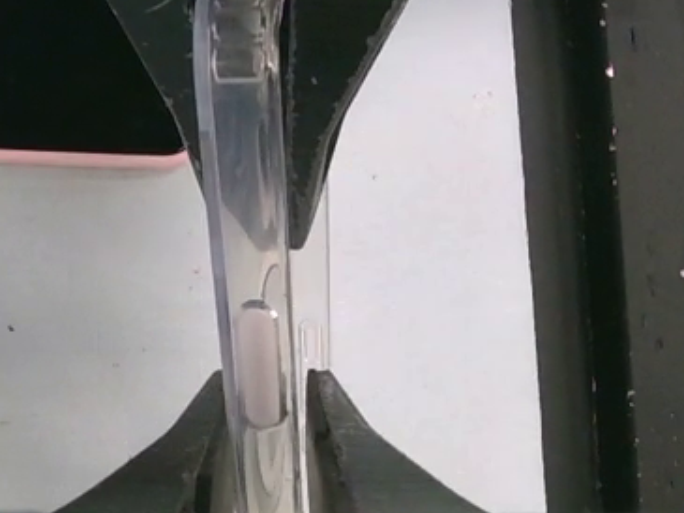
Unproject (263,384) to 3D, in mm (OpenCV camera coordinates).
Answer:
(-13, 20, 114)

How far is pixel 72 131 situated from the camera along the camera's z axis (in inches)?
9.35

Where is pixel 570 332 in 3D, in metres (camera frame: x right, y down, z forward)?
(0.093, 0.032, 0.308)

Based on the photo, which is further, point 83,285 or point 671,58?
point 671,58

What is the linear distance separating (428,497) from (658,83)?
11.11 inches

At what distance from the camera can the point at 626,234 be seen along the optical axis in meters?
0.31

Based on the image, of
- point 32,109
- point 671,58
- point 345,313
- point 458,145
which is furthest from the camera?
point 671,58

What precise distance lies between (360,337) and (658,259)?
13.4cm

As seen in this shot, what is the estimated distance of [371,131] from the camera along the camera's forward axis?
0.28 m

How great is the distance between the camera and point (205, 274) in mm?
256

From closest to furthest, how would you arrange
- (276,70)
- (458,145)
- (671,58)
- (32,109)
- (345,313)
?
(276,70) → (32,109) → (345,313) → (458,145) → (671,58)

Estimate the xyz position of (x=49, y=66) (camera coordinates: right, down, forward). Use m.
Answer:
(-0.096, -0.062, 0.236)

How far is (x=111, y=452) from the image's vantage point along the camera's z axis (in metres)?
0.24

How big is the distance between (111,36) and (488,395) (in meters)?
0.19

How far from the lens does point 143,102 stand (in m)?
0.25

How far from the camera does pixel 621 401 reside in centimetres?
30.8

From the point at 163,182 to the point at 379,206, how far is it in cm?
8.1

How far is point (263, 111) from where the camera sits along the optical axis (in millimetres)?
106

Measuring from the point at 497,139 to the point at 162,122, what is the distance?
0.13 metres

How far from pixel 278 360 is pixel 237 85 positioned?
42 mm

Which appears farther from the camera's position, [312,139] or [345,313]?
[345,313]

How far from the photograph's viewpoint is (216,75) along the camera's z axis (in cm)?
10.3

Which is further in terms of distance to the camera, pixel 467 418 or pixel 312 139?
pixel 467 418
